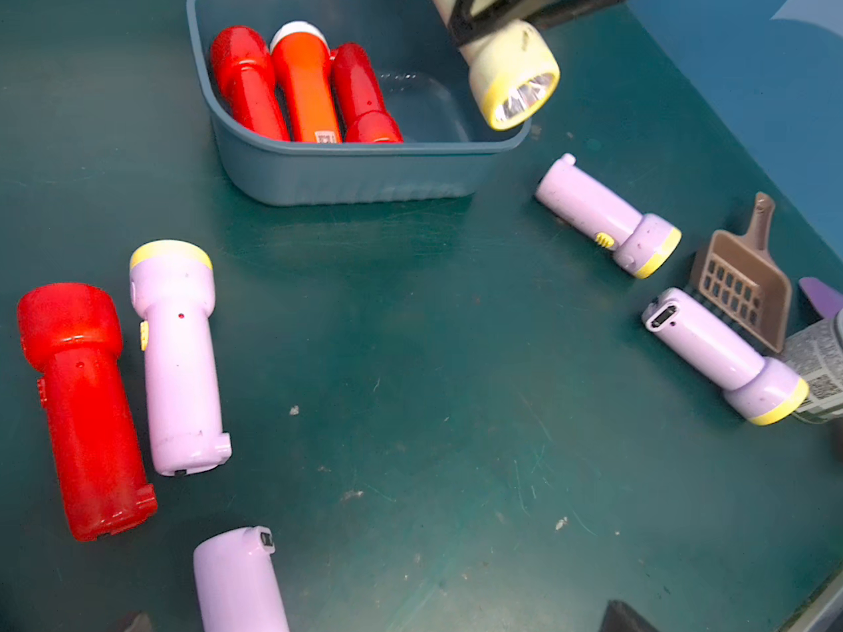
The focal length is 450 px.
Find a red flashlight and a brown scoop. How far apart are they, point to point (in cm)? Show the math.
Red flashlight: at (68, 323), depth ~ 21.6 cm
Brown scoop: at (738, 280), depth ~ 41.2 cm
Difference across the image ~ 48.6 cm
Depth difference = 41.2 - 21.6 = 19.6 cm
Straight-line distance = sqrt(difference across the image**2 + depth difference**2) = sqrt(48.6**2 + 19.6**2) = 52.4 cm
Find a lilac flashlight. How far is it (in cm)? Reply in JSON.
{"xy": [764, 390], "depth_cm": 32.8}
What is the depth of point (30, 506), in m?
0.220
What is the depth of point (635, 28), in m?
0.559
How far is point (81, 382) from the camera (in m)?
0.212
